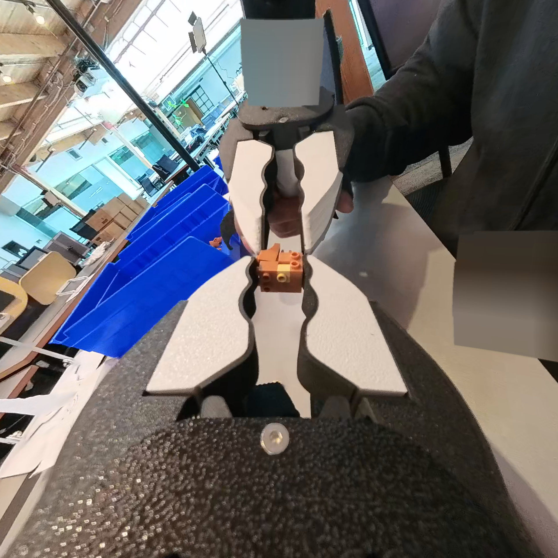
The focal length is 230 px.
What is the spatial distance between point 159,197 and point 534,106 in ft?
10.425

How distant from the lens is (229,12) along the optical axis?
174.62 inches

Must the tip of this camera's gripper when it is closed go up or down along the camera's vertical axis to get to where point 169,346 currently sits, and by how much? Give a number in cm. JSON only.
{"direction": "down", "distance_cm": 3.2}

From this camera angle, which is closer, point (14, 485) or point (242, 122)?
point (242, 122)

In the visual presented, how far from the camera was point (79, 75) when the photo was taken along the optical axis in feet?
13.772

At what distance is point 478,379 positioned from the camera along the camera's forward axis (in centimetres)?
13.6

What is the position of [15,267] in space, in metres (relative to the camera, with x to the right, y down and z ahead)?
(-2.300, -0.103, 2.046)

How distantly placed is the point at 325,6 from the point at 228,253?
1521 mm

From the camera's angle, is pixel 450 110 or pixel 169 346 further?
pixel 450 110

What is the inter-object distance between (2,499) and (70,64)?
6470mm

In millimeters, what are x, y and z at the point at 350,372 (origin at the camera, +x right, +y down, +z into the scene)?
(20, 26, 66)

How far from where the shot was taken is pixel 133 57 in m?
4.760

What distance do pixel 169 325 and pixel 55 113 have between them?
7.172m

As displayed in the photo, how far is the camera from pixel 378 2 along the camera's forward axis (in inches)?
22.95

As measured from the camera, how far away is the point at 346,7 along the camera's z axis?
43.95 inches

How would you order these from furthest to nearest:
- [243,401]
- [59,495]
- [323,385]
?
1. [243,401]
2. [323,385]
3. [59,495]

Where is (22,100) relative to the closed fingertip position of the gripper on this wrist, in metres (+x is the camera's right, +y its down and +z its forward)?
(-4.507, -3.122, 3.977)

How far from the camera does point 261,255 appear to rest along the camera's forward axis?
12.9 centimetres

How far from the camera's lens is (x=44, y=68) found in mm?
4210

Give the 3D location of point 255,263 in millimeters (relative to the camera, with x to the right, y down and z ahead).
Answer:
(-12, -8, 122)

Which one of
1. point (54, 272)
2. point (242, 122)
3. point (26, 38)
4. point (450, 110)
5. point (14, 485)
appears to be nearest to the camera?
point (242, 122)

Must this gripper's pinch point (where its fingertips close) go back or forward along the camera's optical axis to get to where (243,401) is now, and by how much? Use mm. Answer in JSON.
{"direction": "forward", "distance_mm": 60}

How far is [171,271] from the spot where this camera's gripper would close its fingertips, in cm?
21.2

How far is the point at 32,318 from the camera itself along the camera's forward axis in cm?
174.1

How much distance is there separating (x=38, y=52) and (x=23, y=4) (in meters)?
0.540

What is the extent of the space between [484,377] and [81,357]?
697 mm

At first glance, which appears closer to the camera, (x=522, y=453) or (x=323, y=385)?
(x=323, y=385)
